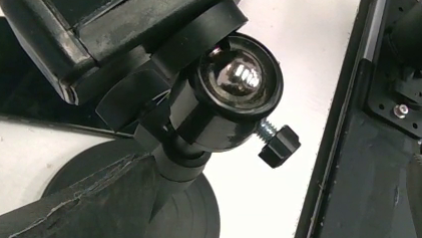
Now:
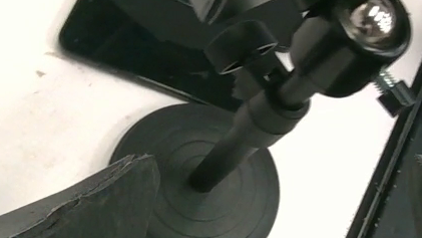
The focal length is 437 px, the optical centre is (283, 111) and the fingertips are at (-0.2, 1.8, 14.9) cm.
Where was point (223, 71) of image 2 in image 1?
[119, 127]
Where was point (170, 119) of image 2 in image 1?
[96, 159]
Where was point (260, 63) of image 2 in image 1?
[155, 114]
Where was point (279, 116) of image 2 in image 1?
[180, 166]
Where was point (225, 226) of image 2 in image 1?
out of view
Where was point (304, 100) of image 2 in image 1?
[201, 150]
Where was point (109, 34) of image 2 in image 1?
[15, 83]
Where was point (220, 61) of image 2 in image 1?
[114, 119]
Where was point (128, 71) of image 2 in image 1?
[41, 119]
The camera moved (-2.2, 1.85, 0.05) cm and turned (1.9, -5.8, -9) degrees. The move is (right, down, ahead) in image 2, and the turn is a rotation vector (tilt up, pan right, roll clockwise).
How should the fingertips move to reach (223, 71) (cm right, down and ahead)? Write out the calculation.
In image 1: (119, 127)
Lens distortion: small
Without the rotation = (119, 127) rotated by (-1.9, 5.8, 9) degrees = (166, 119)
Disparity in x = 166 - 223 = -57 px
Pixels from centre = 166 - 283 = -117 px
Depth = (focal length * move right - pixels from centre * move ahead) / disparity = (437 * (-2.2) - (-117) * 0.05) / (-57) = (-961.4 - (-5.85)) / (-57) = -955.55 / (-57) = 16.8 cm
Right of the camera = (x - centre x) * depth / focal length = (223 - 283) * 16.8 / 437 = -2.3 cm
Down from the camera = (y - centre y) * depth / focal length = (71 - 111) * 16.8 / 437 = -1.5 cm
From the fingertips = (right, down, depth) - fingertips = (-2.3, -1.5, 16.8) - (-0.2, 1.8, 14.9) = (-2.1, -3.3, 1.9) cm
Would closing now pinch that exact spot? no
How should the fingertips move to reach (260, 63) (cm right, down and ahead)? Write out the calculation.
In image 1: (155, 114)
Lens distortion: small
Without the rotation = (155, 114) rotated by (-1.9, 5.8, 9) degrees = (202, 112)
Disparity in x = 202 - 260 = -58 px
Pixels from centre = 202 - 283 = -81 px
Depth = (focal length * move right - pixels from centre * move ahead) / disparity = (437 * (-2.2) - (-81) * 0.05) / (-58) = (-961.4 - (-4.05)) / (-58) = -957.35 / (-58) = 16.5 cm
Right of the camera = (x - centre x) * depth / focal length = (260 - 283) * 16.5 / 437 = -0.9 cm
Down from the camera = (y - centre y) * depth / focal length = (63 - 111) * 16.5 / 437 = -1.8 cm
From the fingertips = (right, down, depth) - fingertips = (-0.9, -1.8, 16.5) - (-0.2, 1.8, 14.9) = (-0.7, -3.6, 1.6) cm
Would closing now pinch that exact spot? no
